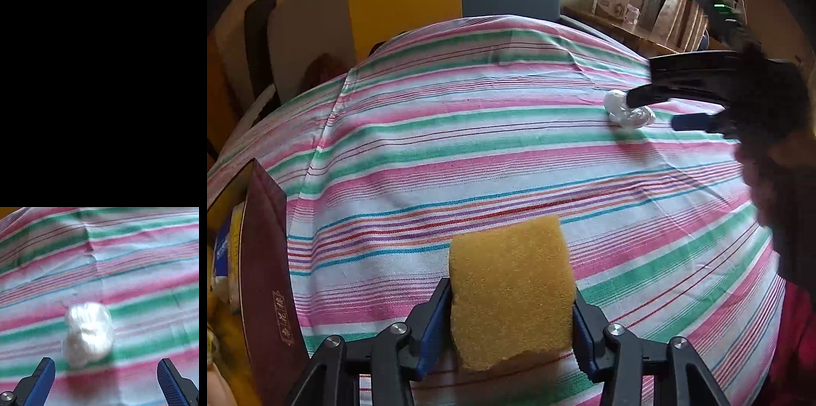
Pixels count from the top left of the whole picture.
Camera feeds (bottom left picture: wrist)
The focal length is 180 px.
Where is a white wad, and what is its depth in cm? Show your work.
Position in the image: (89, 334)
Endpoints: (66, 335), (114, 335)
Span in pixels = 114 - 66 = 48 px
Real span ~ 4.1 cm
Depth = focal length * real span / span in pixels = 180 * 4.1 / 48 = 15.4 cm
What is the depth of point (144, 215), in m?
0.26
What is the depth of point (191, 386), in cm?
8.0
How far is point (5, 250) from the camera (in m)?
0.27
